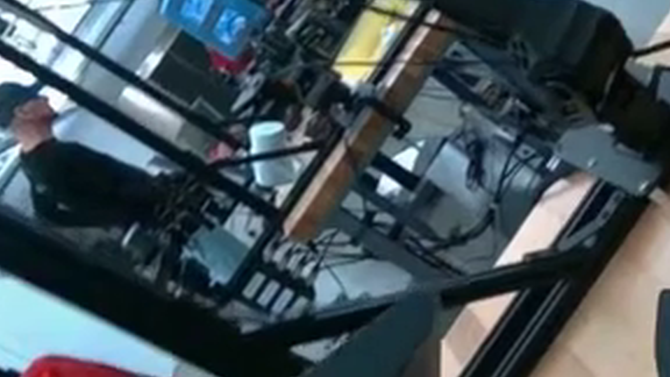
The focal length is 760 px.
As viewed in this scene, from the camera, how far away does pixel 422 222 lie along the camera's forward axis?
10.166 feet

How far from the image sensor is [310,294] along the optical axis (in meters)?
2.066

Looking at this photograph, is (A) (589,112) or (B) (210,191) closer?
(A) (589,112)

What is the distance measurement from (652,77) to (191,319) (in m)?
0.446

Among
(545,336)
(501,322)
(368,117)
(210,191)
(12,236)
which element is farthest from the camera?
(210,191)

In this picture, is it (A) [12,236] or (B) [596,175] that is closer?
(A) [12,236]

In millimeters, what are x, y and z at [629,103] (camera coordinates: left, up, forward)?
(-255, 74, 625)

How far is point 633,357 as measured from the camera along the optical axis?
54.8 cm

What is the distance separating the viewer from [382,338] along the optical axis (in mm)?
88

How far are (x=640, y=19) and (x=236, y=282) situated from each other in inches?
69.81

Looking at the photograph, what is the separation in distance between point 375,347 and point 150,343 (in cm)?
56.1

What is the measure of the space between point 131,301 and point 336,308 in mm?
155

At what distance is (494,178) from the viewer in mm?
2815

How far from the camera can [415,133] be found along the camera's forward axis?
3.468m

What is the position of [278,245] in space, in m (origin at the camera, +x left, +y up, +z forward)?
(0.136, -0.148, 2.030)

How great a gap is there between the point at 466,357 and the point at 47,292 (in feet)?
1.292

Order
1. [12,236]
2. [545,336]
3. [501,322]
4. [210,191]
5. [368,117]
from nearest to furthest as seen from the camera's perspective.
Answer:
[12,236] → [545,336] → [501,322] → [368,117] → [210,191]

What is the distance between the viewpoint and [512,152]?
2.781 meters

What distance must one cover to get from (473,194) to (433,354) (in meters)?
2.817

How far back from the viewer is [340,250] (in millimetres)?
2088

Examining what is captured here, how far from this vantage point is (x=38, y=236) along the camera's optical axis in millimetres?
593

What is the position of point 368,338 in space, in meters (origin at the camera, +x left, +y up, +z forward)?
(-0.004, -0.017, 0.087)
